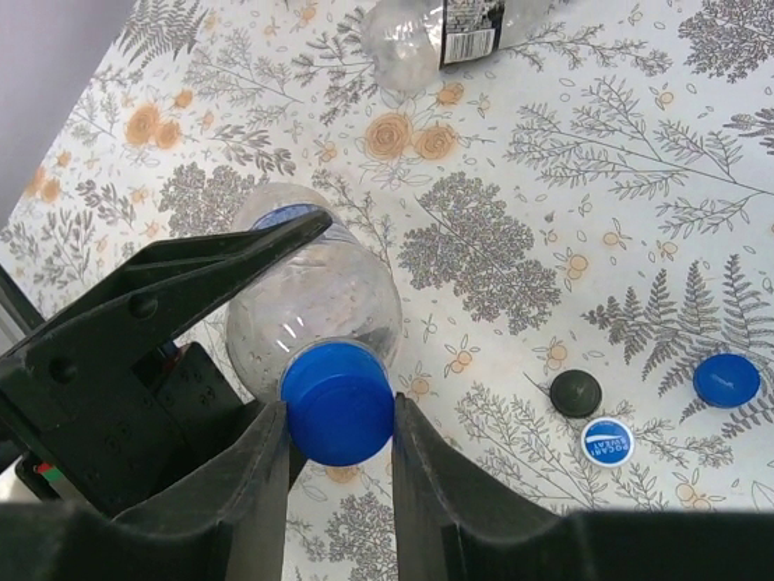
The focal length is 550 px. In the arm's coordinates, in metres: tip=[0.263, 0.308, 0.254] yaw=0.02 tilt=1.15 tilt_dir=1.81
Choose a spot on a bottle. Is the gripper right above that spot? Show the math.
Bottle: pixel (315, 327)
Spot straight below the gripper: (343, 411)
Gap right in the image ≈ -0.019 m
Gap up in the image ≈ 0.029 m
Image right, in the arm's axes = (cos(yaw), sin(yaw)) = (cos(0.02), sin(0.02)) = (1.000, 0.020)
Image up, in the arm's axes = (-sin(yaw), cos(yaw)) = (-0.020, 1.000)
Move = gap right · image right + gap up · image up = -0.019 · (1.000, 0.020) + 0.029 · (-0.020, 1.000) = (-0.020, 0.029) m
New position = tip + move = (0.263, 0.308) + (-0.020, 0.029) = (0.243, 0.337) m
Distance to move = √((-0.020)² + 0.029²) = 0.035 m
Lined up (within 0.02 m)? 0.035 ≥ 0.02, so no
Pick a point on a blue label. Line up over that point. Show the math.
Blue label: pixel (607, 439)
Spot straight below the gripper: (343, 411)
Gap right in the image ≈ 0.060 m
Gap up in the image ≈ 0.000 m
Image right, in the arm's axes = (cos(yaw), sin(yaw)) = (cos(0.02), sin(0.02)) = (1.000, 0.020)
Image up, in the arm's axes = (-sin(yaw), cos(yaw)) = (-0.020, 1.000)
Move = gap right · image right + gap up · image up = 0.060 · (1.000, 0.020) + 0.000 · (-0.020, 1.000) = (0.060, 0.001) m
New position = tip + move = (0.263, 0.308) + (0.060, 0.001) = (0.323, 0.309) m
Distance to move = √(0.060² + 0.001²) = 0.060 m
Lined up before moving (within 0.02 m)? 0.060 ≥ 0.02, so no
